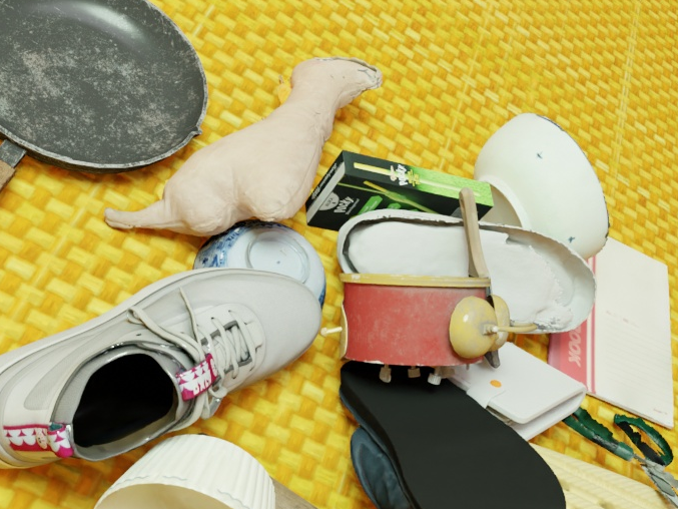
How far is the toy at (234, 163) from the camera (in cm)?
78.5
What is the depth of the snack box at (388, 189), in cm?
82.4
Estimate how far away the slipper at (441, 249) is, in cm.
81.9
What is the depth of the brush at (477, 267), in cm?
76.9
